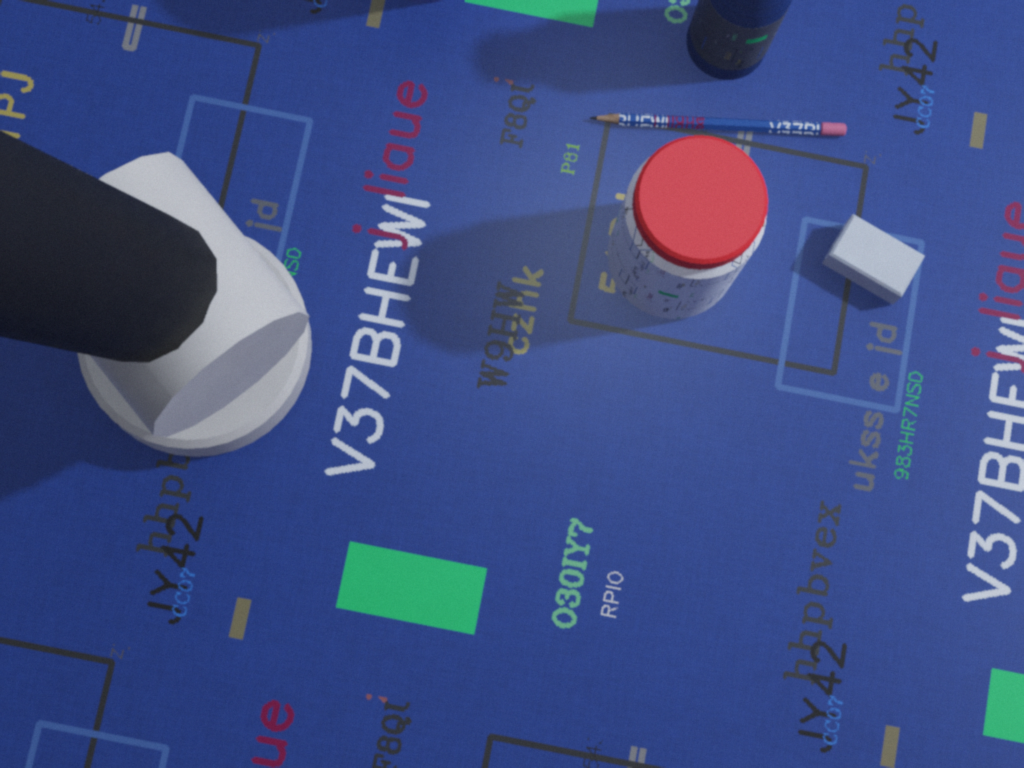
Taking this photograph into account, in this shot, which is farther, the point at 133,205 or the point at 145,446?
the point at 145,446

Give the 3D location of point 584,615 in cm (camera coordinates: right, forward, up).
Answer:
(3.9, 89.5, -12.3)

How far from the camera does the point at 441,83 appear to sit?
3.116ft

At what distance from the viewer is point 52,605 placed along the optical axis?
34.77 inches

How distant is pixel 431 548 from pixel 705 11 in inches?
12.70

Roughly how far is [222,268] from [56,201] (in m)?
0.190

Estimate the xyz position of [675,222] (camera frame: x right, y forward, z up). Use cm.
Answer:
(8.0, 82.4, 7.9)

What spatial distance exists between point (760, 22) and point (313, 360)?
29.8 cm

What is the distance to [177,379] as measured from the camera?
2.470ft

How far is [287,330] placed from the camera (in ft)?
2.613

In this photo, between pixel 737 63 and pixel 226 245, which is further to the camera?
pixel 737 63

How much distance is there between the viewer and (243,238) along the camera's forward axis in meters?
0.800

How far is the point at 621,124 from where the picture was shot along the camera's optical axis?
0.945 meters

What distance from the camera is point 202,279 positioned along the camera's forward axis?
0.739m

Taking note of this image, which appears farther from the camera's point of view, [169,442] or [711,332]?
[711,332]

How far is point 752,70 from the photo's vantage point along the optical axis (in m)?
0.956

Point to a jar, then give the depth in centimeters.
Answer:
[687,226], 82.4 centimeters

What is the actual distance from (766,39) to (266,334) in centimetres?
32.8
